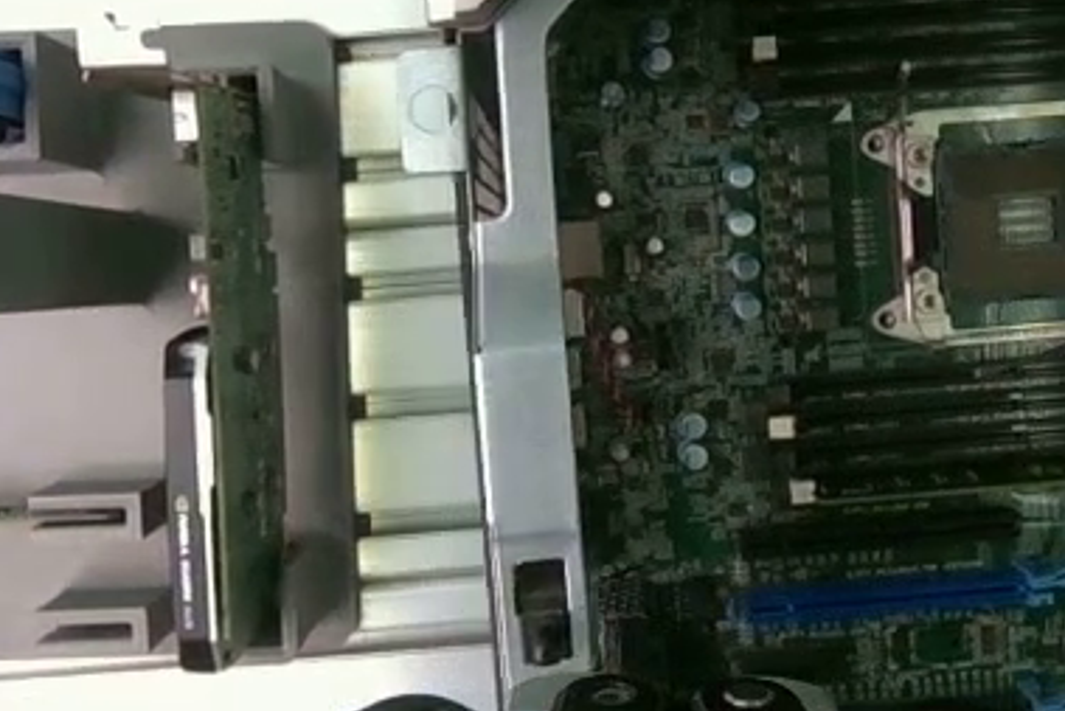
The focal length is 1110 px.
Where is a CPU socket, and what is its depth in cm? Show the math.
Location: (1021, 200)
Opposite edges: (1005, 107), (1020, 337)
Apparent size = √((1020 − 1005)² + (337 − 107)²) = 230 px
Physical size ≈ 7.4 cm
Depth = focal length × physical size ÷ apparent size = 1110 × 7.4 ÷ 230 = 35.7 cm
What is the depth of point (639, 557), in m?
0.356
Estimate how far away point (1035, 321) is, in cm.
35.4
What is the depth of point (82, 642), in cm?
34.4
